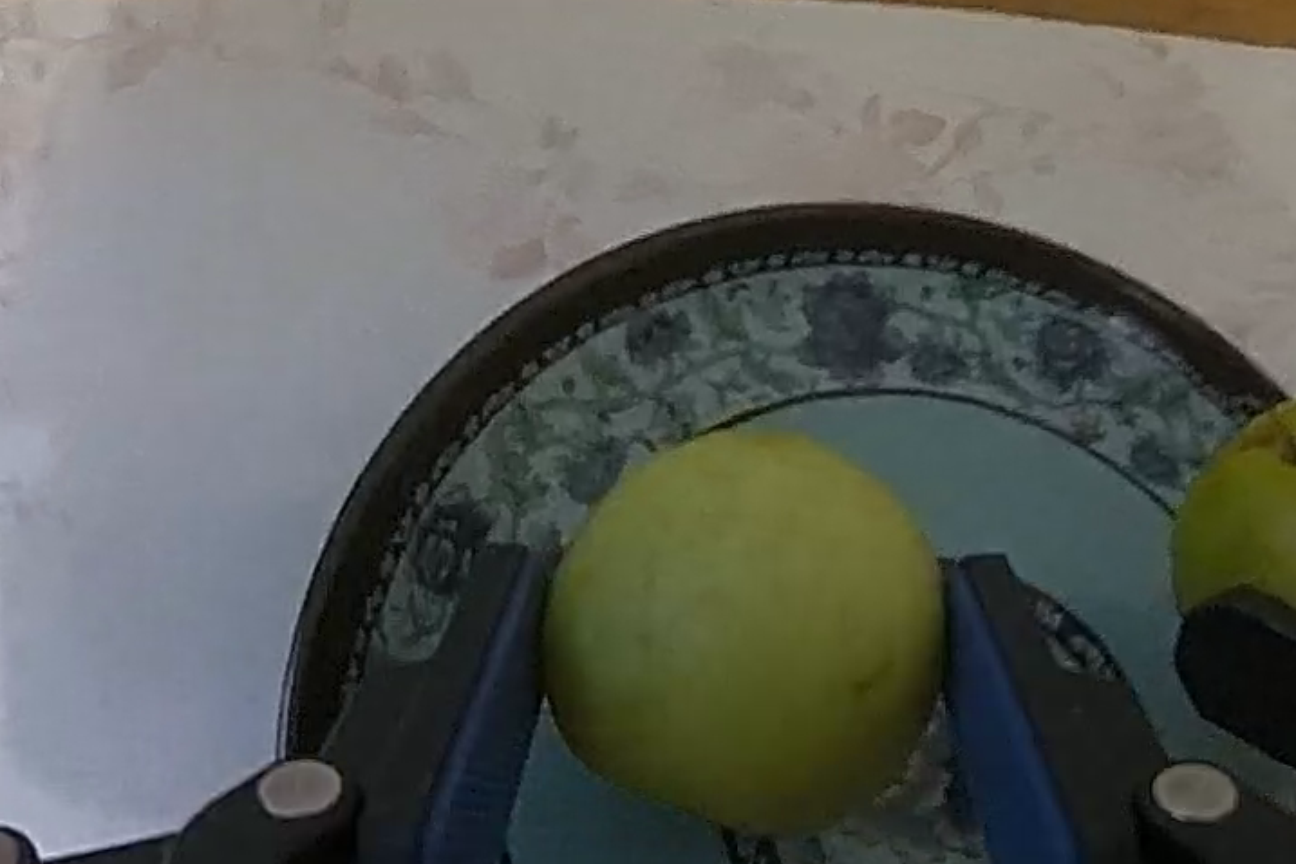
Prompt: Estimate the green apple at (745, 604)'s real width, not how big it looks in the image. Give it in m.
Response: approximately 0.041 m

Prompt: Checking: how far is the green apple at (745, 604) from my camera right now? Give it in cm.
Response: approximately 10.4 cm

